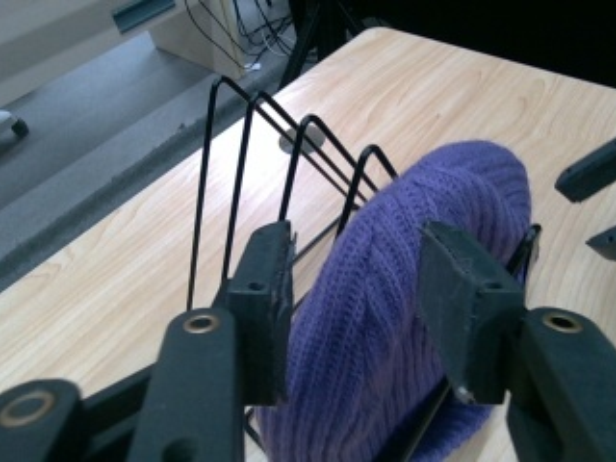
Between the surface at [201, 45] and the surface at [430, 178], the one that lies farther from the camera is the surface at [201, 45].
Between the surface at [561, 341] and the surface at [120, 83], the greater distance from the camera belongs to the surface at [120, 83].
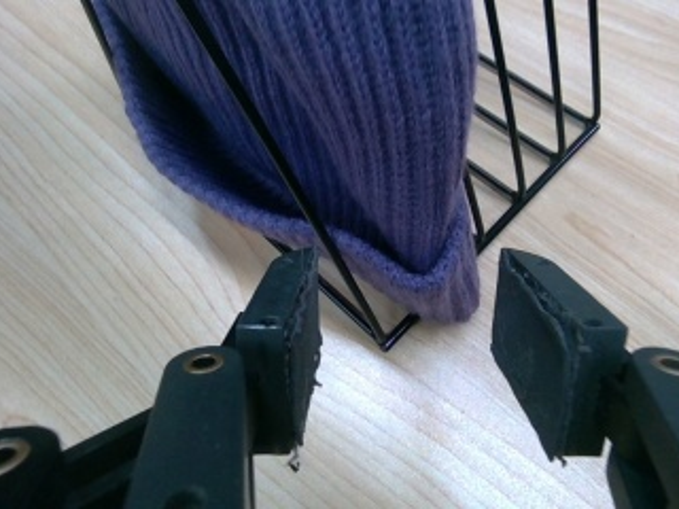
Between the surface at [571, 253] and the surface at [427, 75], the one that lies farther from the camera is the surface at [571, 253].
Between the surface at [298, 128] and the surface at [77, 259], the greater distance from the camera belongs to the surface at [77, 259].
